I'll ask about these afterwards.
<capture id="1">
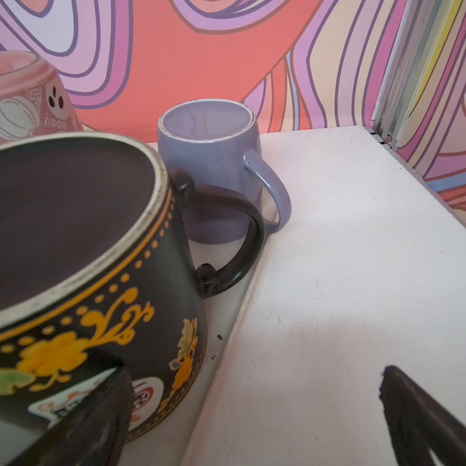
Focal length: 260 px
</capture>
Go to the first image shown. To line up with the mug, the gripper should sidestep left.
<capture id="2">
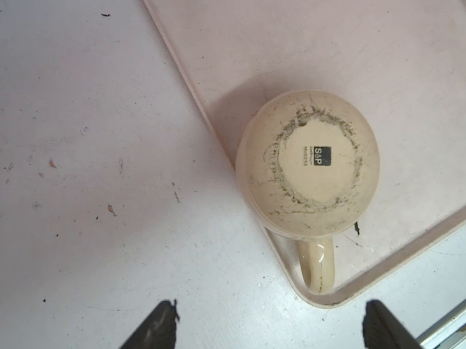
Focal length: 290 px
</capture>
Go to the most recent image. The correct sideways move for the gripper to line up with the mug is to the right.
